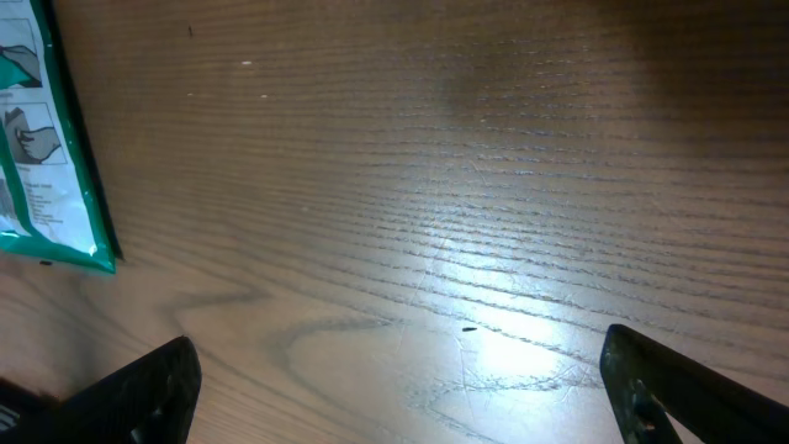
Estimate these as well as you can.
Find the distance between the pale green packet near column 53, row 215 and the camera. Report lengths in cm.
28
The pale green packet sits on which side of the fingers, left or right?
left
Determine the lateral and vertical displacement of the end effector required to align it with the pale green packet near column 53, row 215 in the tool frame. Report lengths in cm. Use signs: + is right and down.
(-24, 4)
